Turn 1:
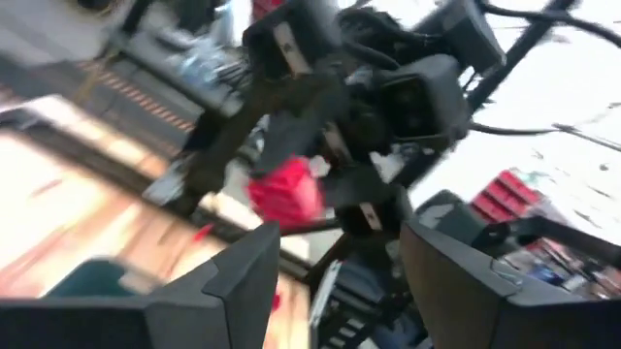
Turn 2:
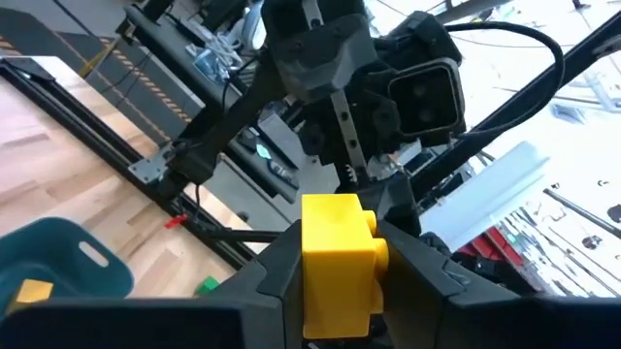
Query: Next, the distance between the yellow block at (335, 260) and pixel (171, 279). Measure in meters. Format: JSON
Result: {"answer_m": 0.59}
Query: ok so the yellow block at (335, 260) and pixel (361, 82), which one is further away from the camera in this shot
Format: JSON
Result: {"answer": "pixel (361, 82)"}
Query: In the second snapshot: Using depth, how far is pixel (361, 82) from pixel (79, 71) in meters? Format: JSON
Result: {"answer_m": 2.67}
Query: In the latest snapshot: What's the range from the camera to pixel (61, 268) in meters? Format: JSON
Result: {"answer_m": 0.43}
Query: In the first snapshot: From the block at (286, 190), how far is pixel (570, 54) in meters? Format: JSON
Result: {"answer_m": 4.46}
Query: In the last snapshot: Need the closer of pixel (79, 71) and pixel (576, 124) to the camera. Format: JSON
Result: {"answer": "pixel (79, 71)"}
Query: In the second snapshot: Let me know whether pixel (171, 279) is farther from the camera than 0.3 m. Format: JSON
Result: {"answer": true}
